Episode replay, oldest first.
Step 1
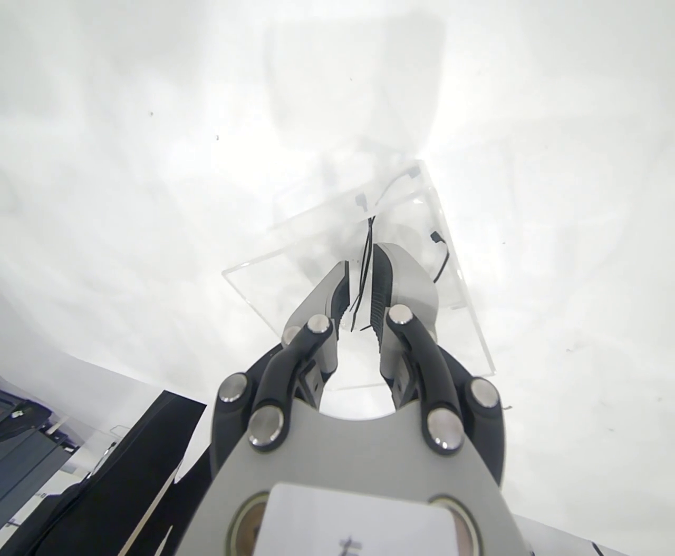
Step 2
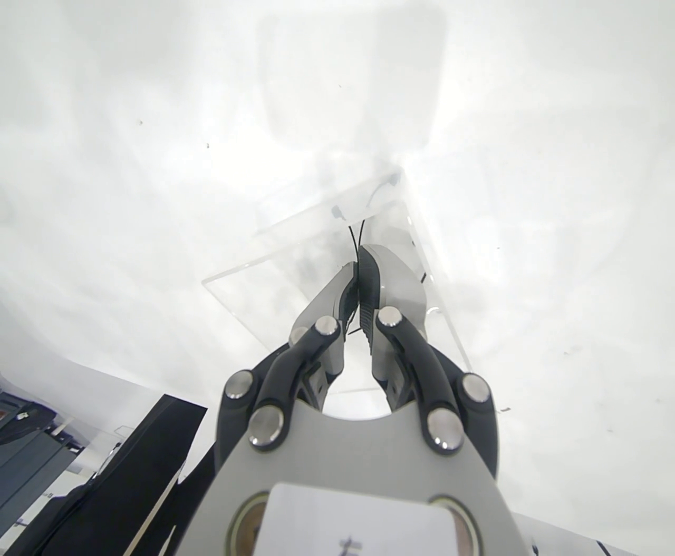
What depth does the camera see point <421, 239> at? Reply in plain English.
Point <421, 239> has a depth from the camera of 12 centimetres.
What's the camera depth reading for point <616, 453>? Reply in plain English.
The distance between the camera and point <616, 453> comes out to 19 centimetres.
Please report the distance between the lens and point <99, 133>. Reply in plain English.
The scene depth at point <99, 133> is 12 centimetres.
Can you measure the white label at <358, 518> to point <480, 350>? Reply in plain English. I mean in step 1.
The direct distance between the white label at <358, 518> and point <480, 350> works out to 14 centimetres.
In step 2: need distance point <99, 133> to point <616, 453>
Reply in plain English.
Measured in 3D, the distance from point <99, 133> to point <616, 453> is 42 centimetres.
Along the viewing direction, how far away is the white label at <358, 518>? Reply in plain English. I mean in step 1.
From where the picture was taken, the white label at <358, 518> is about 5 centimetres away.
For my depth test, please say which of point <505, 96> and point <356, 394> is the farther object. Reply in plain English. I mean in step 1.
Of point <505, 96> and point <356, 394>, the one with the larger depth is point <356, 394>.
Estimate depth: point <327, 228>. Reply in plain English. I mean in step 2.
The distance between the lens and point <327, 228> is 13 centimetres.
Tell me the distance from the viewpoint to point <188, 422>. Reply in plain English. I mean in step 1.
Looking through the camera, point <188, 422> is about 73 centimetres away.
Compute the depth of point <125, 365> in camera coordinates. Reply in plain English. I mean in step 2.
The distance between the camera and point <125, 365> comes out to 27 centimetres.
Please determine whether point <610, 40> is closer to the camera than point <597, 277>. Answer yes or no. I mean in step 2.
yes
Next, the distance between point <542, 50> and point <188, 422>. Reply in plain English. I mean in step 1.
The Euclidean distance from point <542, 50> to point <188, 422> measures 105 centimetres.
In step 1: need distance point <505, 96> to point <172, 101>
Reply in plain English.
The Euclidean distance from point <505, 96> to point <172, 101> measures 14 centimetres.
